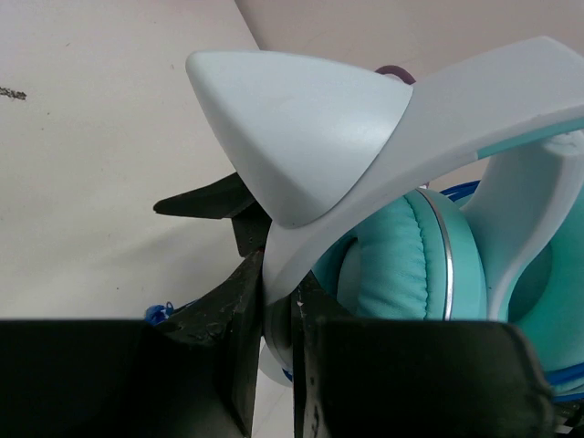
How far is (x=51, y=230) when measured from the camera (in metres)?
0.40

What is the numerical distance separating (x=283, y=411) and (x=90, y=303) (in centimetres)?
34.3

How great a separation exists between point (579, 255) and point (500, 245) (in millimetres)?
27

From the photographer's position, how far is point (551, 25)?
1.861ft

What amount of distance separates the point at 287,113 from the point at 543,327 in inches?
3.94

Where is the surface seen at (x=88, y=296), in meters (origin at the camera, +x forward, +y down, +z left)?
(0.408, 0.085, 0.233)

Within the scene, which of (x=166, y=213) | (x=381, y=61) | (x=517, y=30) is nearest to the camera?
(x=166, y=213)

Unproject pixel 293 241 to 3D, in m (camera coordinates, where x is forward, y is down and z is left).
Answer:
(0.092, 0.005, 0.000)

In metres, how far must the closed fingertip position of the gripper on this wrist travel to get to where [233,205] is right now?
0.16

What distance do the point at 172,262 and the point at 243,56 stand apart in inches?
18.00

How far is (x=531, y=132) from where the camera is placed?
0.220 feet

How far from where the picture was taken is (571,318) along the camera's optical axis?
0.10m

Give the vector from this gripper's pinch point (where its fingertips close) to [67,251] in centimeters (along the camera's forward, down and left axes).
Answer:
(25.5, 1.6, 25.0)

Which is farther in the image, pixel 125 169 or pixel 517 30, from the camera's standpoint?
pixel 517 30

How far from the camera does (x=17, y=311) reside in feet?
1.17

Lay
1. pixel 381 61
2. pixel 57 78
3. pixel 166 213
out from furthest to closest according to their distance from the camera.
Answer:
pixel 381 61, pixel 57 78, pixel 166 213

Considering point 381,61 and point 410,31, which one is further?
point 381,61

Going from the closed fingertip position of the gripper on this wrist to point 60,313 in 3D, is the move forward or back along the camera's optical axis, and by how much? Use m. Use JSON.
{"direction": "forward", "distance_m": 0.232}

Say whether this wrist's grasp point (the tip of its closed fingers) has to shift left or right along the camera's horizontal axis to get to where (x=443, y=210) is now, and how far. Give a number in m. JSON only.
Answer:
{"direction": "right", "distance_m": 0.050}

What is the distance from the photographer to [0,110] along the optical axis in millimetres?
395

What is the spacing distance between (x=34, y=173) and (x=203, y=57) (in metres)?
0.42

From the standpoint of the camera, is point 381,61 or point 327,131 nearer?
point 327,131

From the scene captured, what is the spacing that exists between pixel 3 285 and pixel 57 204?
0.10 m

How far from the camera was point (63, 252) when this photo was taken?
1.316ft

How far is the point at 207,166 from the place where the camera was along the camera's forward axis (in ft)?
1.98

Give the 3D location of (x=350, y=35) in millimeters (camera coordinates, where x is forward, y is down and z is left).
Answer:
(733, -385, -121)

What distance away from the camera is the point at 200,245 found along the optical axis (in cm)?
54.5
